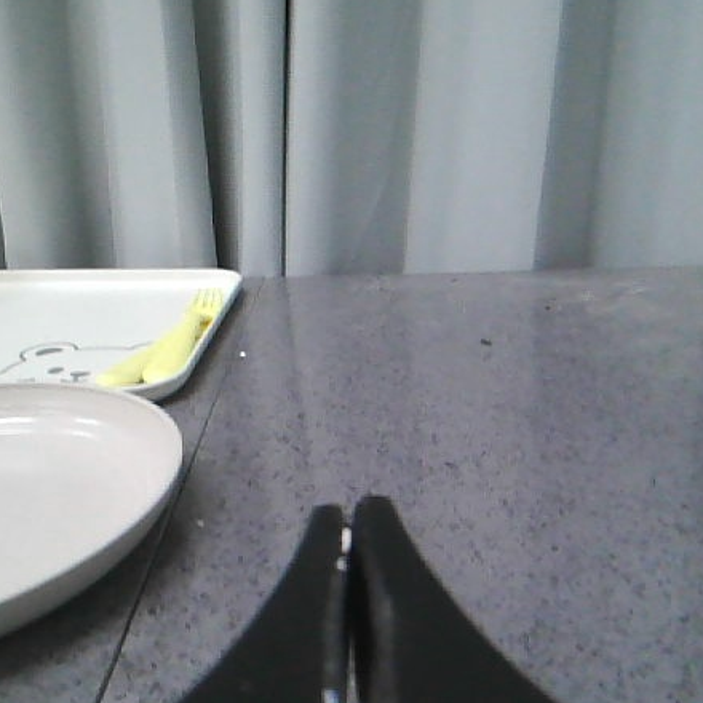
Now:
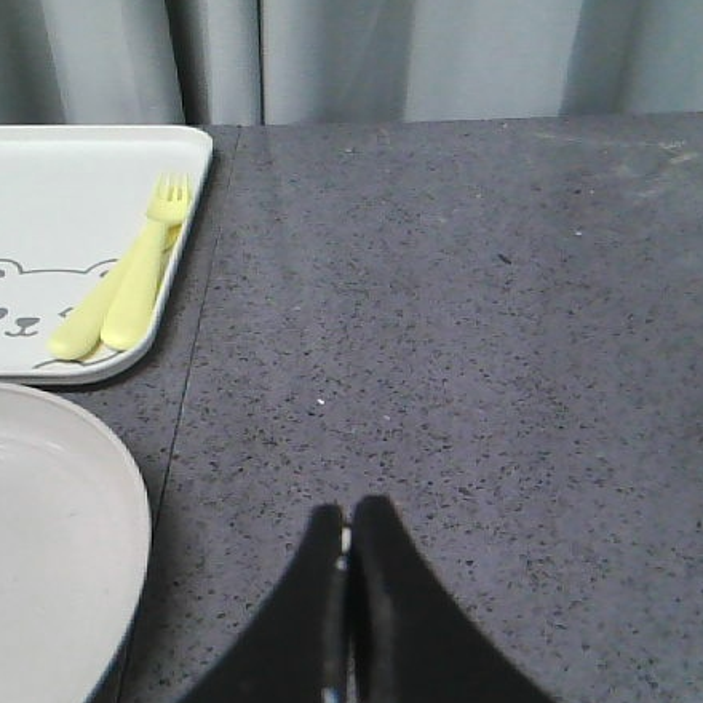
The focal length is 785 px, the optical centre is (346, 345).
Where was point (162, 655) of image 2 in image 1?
[184, 550]
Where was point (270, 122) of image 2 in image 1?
[290, 274]
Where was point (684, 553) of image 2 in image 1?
[640, 493]
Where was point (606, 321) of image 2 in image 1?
[572, 373]
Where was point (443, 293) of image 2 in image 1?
[433, 358]
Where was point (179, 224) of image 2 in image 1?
[210, 319]
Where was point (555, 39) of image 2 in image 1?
[522, 207]
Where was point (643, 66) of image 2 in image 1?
[599, 234]
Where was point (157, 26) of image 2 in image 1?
[202, 195]
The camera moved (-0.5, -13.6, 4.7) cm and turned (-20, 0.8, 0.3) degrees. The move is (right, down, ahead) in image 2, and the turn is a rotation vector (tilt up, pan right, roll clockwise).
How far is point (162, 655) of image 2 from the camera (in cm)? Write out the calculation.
Same point in image 1: (184, 550)
Lens distortion: small
Without the rotation = (184, 550) rotated by (20, -0.8, -0.3) degrees = (178, 272)
Parallax in y = 272 - 655 = -383 px
Pixels from centre = 272 - 345 = -73 px
Depth = (focal length · move down - pixels from centre · move ahead) / parallax = (785 · (-13.6) - (-73) · 4.7) / (-383) = (-10676 - (-343.1)) / (-383) = -10332.9 / (-383) = 27.0 cm
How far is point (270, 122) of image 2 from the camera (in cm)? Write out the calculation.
Same point in image 1: (290, 274)
Lens distortion: small
Without the rotation = (290, 274) rotated by (20, -0.8, -0.3) degrees = (271, -24)
Parallax in y = -24 - 122 = -146 px
Pixels from centre = -24 - 345 = -369 px
Depth = (focal length · move down - pixels from centre · move ahead) / parallax = (785 · (-13.6) - (-369) · 4.7) / (-146) = (-10676 - (-1734.3)) / (-146) = -8941.7 / (-146) = 61.2 cm
